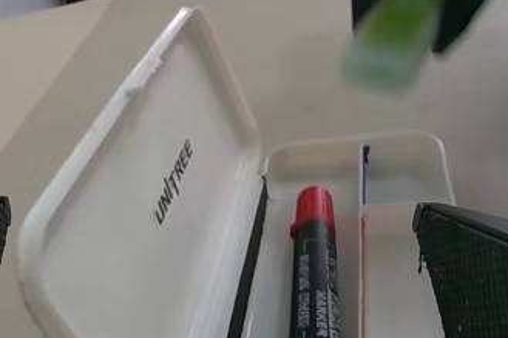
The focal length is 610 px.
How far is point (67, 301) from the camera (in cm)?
16.4
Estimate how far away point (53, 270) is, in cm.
16.2
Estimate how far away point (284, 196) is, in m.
0.30
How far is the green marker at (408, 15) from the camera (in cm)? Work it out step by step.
True size ≈ 2.6 cm
Endpoints: (378, 2), (436, 27)
Size in pixels = √((436 − 378)² + (27 − 2)²) = 63 px
Depth = focal length × true size / size in pixels = 610 × 2.6 / 63 = 25.2 cm
